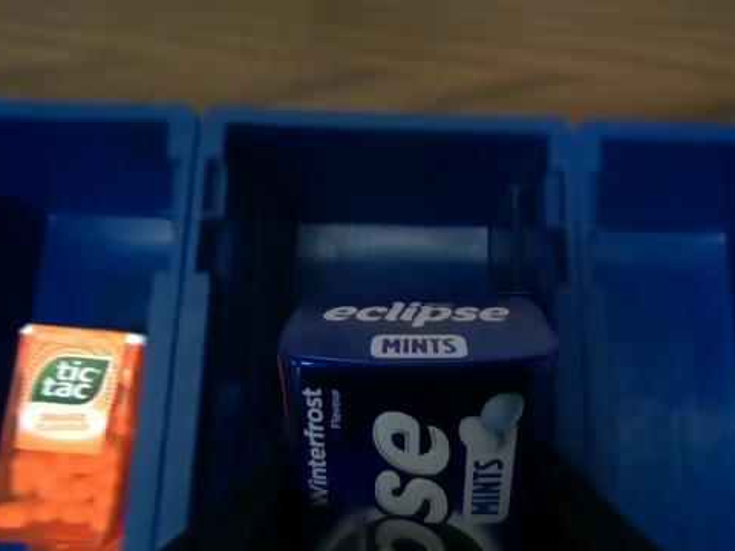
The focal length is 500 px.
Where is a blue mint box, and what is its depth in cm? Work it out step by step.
Pixel: (415, 377)
Edge pixels: (288, 424), (544, 424)
Size in pixels = 544 - 288 = 256 px
Real size ≈ 3.7 cm
Distance from the camera = focal length × real size / size in pixels = 500 × 3.7 / 256 = 7.2 cm
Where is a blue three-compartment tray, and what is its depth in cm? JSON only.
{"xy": [705, 244], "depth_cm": 21.1}
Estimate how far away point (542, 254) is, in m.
0.139
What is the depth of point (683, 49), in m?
0.238
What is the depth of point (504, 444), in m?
0.073
